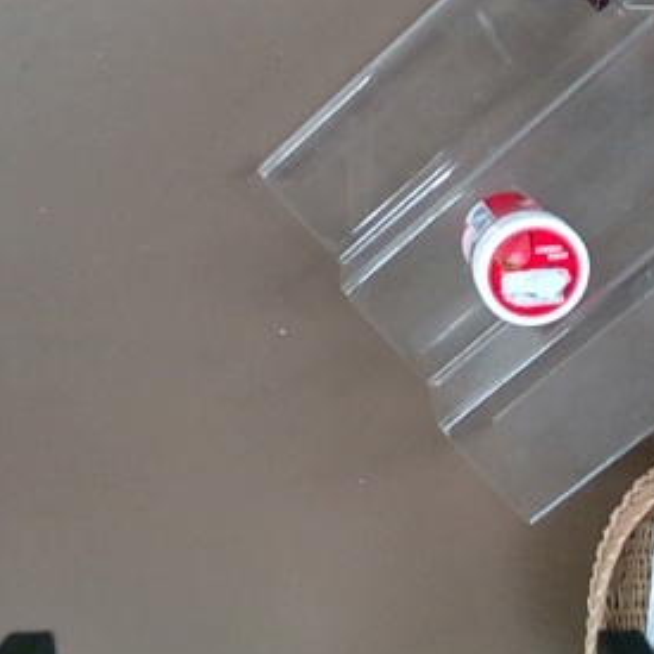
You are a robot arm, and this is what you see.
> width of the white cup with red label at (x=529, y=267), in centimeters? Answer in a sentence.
The breadth of the white cup with red label at (x=529, y=267) is about 4.7 centimeters.
